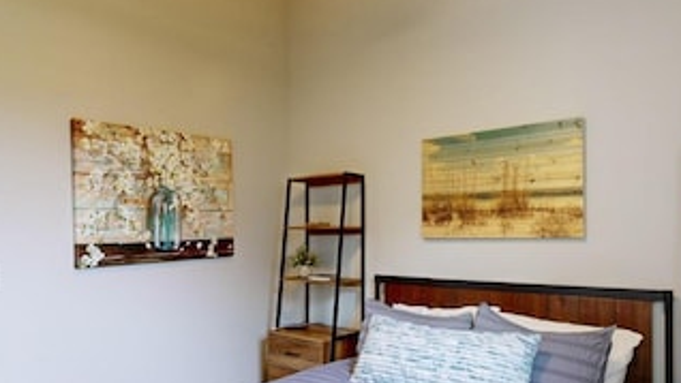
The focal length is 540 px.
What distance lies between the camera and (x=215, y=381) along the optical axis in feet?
10.7

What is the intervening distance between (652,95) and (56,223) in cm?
280

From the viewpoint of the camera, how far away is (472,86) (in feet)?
9.87

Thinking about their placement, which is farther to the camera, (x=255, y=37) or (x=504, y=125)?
(x=255, y=37)

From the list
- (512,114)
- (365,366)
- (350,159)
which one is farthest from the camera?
(350,159)

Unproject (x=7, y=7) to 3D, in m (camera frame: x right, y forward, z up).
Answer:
(-1.48, 2.42, 0.81)

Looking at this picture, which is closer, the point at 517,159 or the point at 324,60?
the point at 517,159

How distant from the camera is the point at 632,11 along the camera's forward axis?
2.54 metres

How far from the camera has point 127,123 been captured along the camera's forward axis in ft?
9.34

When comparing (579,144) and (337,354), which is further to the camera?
(337,354)

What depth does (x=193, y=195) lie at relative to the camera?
315 cm

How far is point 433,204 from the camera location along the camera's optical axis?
309 cm

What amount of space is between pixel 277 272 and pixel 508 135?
1776mm

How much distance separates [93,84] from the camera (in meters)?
2.71

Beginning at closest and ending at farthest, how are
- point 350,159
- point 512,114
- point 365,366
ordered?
point 365,366 → point 512,114 → point 350,159

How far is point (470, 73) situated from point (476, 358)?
160 centimetres

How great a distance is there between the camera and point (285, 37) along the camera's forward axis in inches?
154

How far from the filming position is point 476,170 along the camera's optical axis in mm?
2933

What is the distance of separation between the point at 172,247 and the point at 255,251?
2.22ft

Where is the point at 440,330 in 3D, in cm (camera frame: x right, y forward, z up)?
(43, 230, -61)

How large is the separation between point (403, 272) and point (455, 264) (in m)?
0.35

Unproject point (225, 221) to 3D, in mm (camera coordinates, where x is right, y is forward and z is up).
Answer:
(-726, 3349, -199)

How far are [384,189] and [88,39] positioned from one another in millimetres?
1805
